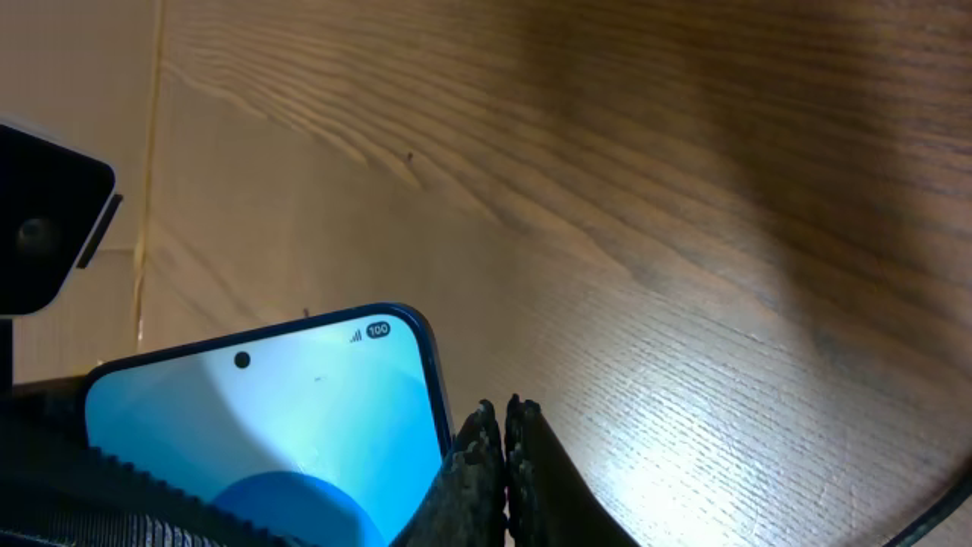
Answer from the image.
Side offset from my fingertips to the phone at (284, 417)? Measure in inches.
1.6 in to the left
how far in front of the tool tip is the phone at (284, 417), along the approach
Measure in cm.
0.6 cm
